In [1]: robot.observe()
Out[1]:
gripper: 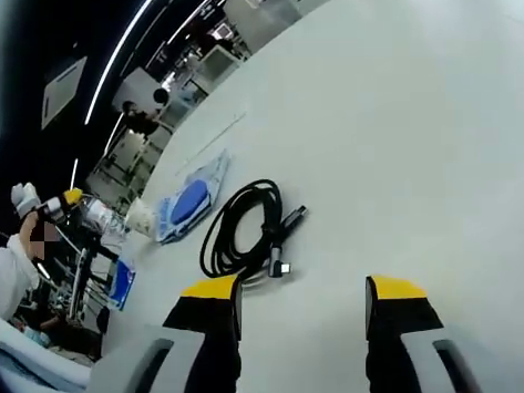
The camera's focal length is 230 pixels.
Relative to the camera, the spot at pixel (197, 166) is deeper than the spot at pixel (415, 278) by 15.9 in.
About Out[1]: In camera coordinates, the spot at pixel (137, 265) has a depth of 20.6 in.
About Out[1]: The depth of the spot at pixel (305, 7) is 99.3 in.
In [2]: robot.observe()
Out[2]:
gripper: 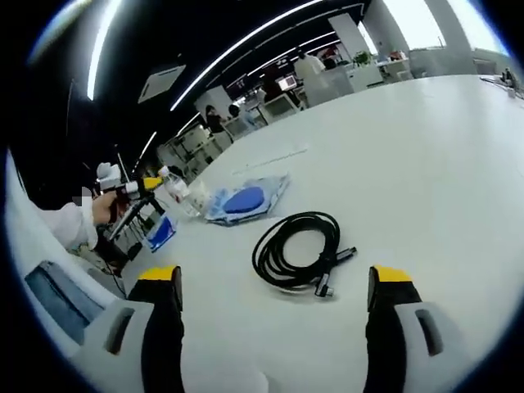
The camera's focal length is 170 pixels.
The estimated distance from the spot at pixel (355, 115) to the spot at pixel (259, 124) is 119.1 in.
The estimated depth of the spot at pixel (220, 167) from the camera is 32.2 in.
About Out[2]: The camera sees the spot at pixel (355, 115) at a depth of 18.8 in.
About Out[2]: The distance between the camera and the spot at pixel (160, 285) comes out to 2.6 in.
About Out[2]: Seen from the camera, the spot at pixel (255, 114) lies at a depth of 130.2 in.
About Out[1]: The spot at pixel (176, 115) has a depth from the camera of 115.3 in.
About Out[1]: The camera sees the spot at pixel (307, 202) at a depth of 8.0 in.
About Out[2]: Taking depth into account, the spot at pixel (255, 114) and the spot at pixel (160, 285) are 143.0 in apart.
